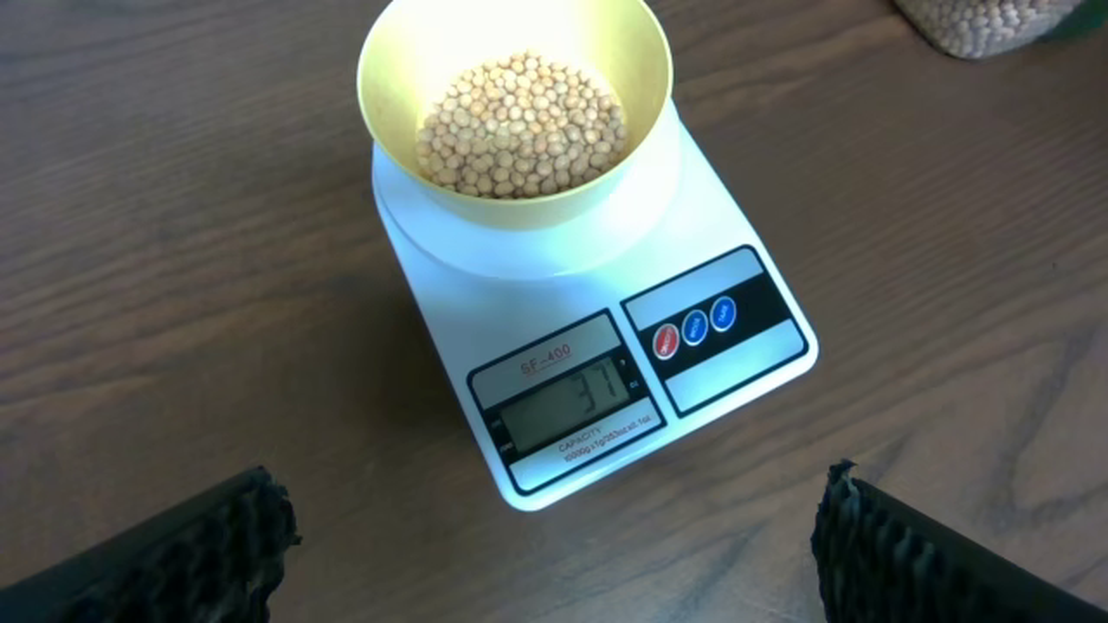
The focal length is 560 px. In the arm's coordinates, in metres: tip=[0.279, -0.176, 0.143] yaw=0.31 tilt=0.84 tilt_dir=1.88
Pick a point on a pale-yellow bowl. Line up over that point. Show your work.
Pale-yellow bowl: at (433, 37)
Spot straight below the gripper: (553, 527)
Error right in the picture ≈ -0.053 m
Error up in the picture ≈ 0.192 m
Picture right, in the arm's axes = (cos(yaw), sin(yaw)) = (cos(0.31), sin(0.31)) = (0.952, 0.305)
Picture up, in the arm's axes = (-sin(yaw), cos(yaw)) = (-0.305, 0.952)
Move = error right · picture right + error up · picture up = -0.053 · (0.952, 0.305) + 0.192 · (-0.305, 0.952) = (-0.109, 0.167) m
Target = tip + move = (0.279, -0.176) + (-0.109, 0.167) = (0.170, -0.009) m
Length of the move = √((-0.109)² + 0.167²) = 0.199 m
Lined up before moving (within 0.02 m)? 0.199 ≥ 0.02, so no
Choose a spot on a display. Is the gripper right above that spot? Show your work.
Display: at (586, 391)
Spot straight below the gripper: (553, 527)
Error right in the picture ≈ 0.013 m
Error up in the picture ≈ 0.053 m
Picture right, in the arm's axes = (cos(yaw), sin(yaw)) = (cos(0.31), sin(0.31)) = (0.952, 0.305)
Picture up, in the arm's axes = (-sin(yaw), cos(yaw)) = (-0.305, 0.952)
Move = error right · picture right + error up · picture up = 0.013 · (0.952, 0.305) + 0.053 · (-0.305, 0.952) = (-0.004, 0.054) m
Target = tip + move = (0.279, -0.176) + (-0.004, 0.054) = (0.275, -0.122) m
Length of the move = √((-0.004)² + 0.054²) = 0.054 m
Lined up (within 0.02 m)? 0.054 ≥ 0.02, so no
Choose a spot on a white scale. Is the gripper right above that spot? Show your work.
White scale: at (617, 322)
Spot straight below the gripper: (553, 527)
Error right in the picture ≈ 0.026 m
Error up in the picture ≈ 0.082 m
Picture right, in the arm's axes = (cos(yaw), sin(yaw)) = (cos(0.31), sin(0.31)) = (0.952, 0.305)
Picture up, in the arm's axes = (-sin(yaw), cos(yaw)) = (-0.305, 0.952)
Move = error right · picture right + error up · picture up = 0.026 · (0.952, 0.305) + 0.082 · (-0.305, 0.952) = (0.000, 0.086) m
Target = tip + move = (0.279, -0.176) + (0.000, 0.086) = (0.279, -0.090) m
Length of the move = √(0.000² + 0.086²) = 0.086 m
Lined up (within 0.02 m)? 0.086 ≥ 0.02, so no
